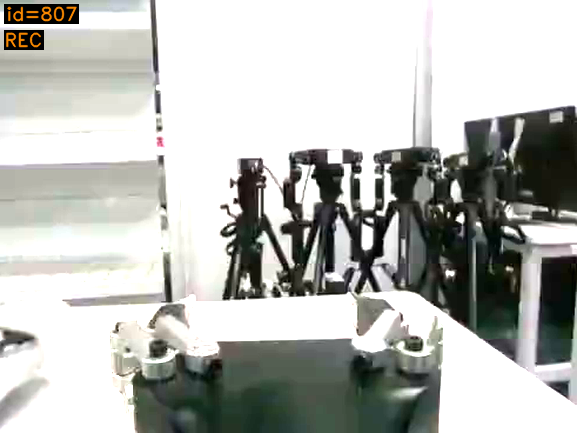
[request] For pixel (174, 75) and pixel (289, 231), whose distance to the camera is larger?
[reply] pixel (174, 75)
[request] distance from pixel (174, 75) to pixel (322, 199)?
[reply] 0.75 meters
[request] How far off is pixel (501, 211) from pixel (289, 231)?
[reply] 0.70 meters
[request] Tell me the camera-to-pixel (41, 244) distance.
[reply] 1.33 meters
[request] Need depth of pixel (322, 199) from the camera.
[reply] 1.29 meters
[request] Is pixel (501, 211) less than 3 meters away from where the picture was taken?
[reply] yes
